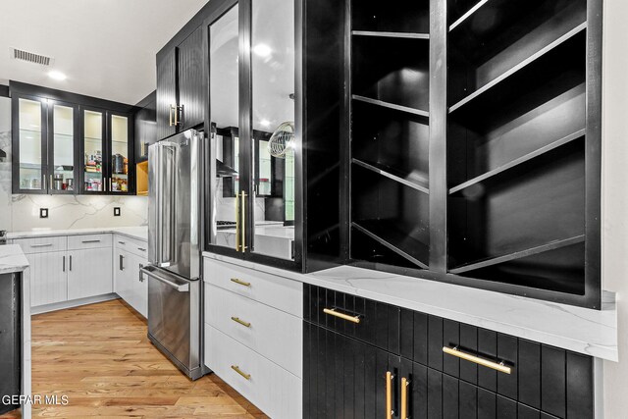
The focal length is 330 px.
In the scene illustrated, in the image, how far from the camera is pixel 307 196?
1.51 metres

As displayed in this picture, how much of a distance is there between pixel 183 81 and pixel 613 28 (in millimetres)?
2409

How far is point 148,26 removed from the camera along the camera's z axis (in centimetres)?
247

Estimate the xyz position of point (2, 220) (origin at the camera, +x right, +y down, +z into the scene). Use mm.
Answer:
(-3514, 122, 3713)

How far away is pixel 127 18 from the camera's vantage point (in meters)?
2.37

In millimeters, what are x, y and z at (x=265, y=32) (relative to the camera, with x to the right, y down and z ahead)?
(-257, -935, 1743)

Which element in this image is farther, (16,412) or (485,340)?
(16,412)

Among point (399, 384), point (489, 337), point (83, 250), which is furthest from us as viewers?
point (83, 250)

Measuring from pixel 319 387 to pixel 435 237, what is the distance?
80 cm

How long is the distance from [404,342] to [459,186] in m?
0.63

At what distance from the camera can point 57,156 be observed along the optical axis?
3.84m

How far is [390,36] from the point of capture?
1.53 m

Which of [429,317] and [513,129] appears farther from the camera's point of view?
[513,129]

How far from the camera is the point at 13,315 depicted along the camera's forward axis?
5.83 feet

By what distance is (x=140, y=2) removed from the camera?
2.20 m

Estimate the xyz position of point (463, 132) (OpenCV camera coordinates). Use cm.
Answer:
(63, -32, 139)

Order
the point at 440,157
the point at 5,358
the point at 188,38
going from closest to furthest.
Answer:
the point at 440,157
the point at 5,358
the point at 188,38

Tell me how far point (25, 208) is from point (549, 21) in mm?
5062

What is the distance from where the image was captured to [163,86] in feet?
8.86

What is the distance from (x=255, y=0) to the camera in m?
1.78

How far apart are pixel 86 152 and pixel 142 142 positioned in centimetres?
64

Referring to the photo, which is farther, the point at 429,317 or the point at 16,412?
the point at 16,412

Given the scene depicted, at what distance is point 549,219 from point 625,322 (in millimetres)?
491
